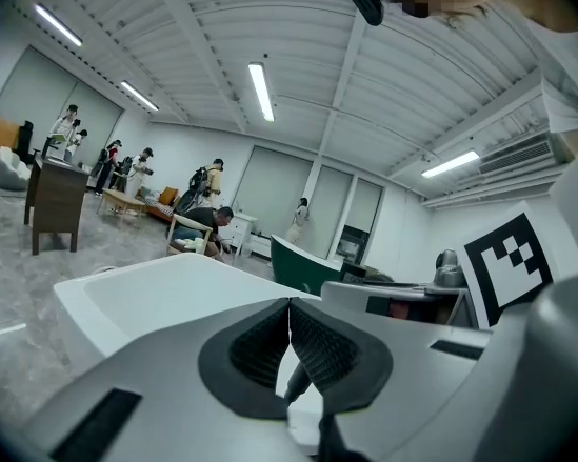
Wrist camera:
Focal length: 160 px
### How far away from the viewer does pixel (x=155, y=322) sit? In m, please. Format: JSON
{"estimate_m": 0.314}

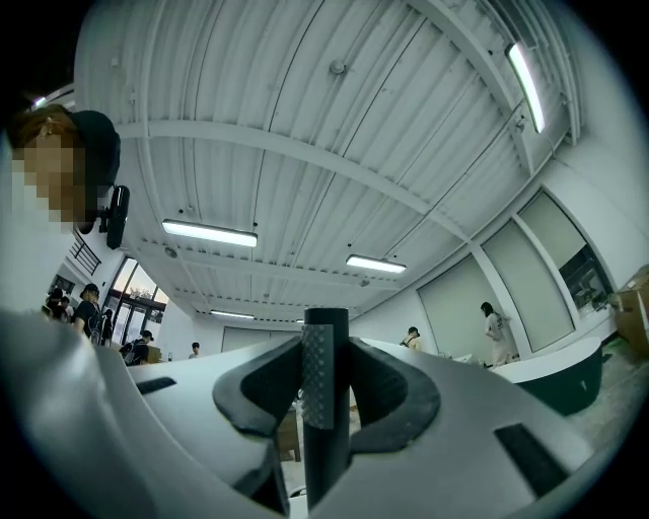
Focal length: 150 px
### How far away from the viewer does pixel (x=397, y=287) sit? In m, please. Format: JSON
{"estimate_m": 3.636}

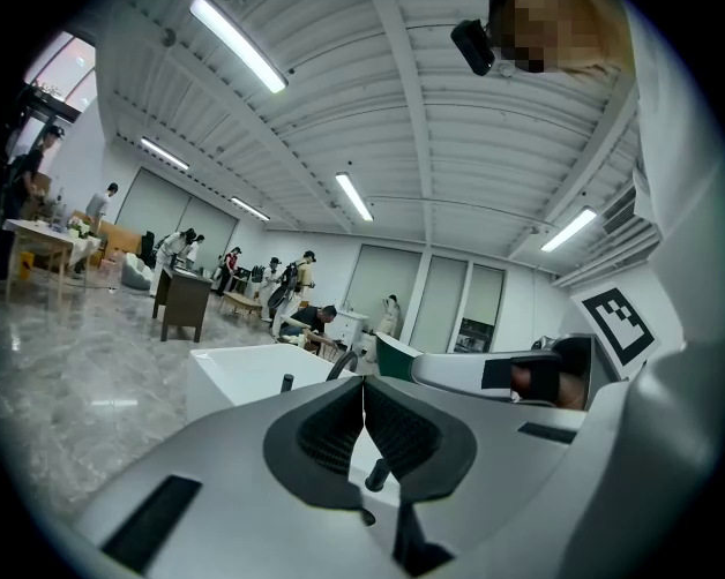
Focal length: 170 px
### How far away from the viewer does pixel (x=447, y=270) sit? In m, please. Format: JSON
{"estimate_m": 3.640}

